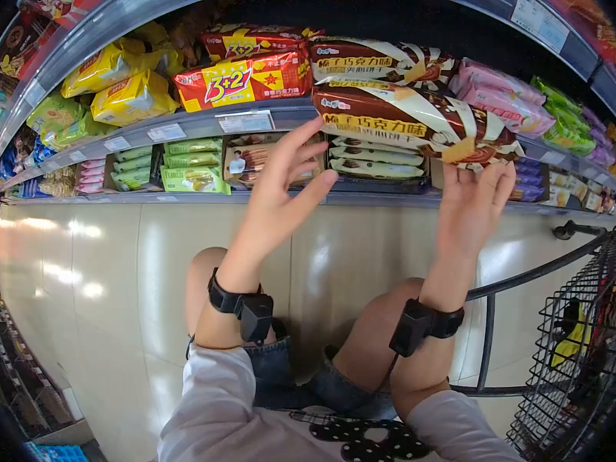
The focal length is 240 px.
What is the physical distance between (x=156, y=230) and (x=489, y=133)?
220.6 cm

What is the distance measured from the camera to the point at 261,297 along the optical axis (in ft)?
0.798

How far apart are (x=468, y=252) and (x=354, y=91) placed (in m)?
0.183

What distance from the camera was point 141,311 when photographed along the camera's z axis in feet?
7.712

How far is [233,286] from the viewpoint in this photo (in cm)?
24.5

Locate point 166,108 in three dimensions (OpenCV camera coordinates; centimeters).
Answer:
(-20.1, -17.1, 25.9)

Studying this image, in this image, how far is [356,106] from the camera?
171 mm

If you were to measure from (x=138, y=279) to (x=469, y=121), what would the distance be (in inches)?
114.75

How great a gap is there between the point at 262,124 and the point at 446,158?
244 mm

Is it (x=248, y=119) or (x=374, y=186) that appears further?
(x=374, y=186)

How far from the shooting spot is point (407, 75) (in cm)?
23.8

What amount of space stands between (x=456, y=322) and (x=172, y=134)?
481 mm

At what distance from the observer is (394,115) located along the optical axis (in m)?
0.164

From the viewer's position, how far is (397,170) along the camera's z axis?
0.447m

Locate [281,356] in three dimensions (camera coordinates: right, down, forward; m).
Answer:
(-0.051, 0.244, 0.409)

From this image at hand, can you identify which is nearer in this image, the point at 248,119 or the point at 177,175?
the point at 248,119

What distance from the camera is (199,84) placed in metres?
0.230

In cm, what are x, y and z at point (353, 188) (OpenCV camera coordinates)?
(10.4, -9.5, 53.0)

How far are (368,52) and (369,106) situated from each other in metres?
0.122

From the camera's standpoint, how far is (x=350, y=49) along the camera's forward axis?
0.214 metres
